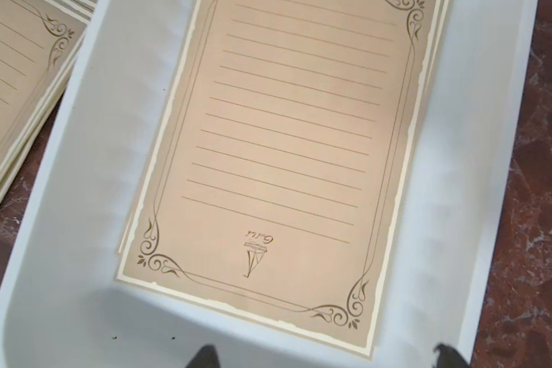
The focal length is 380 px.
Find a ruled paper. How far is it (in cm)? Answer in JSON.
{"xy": [260, 231], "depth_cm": 27.0}
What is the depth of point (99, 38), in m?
0.23
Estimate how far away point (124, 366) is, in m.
0.24
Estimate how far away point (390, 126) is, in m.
0.28
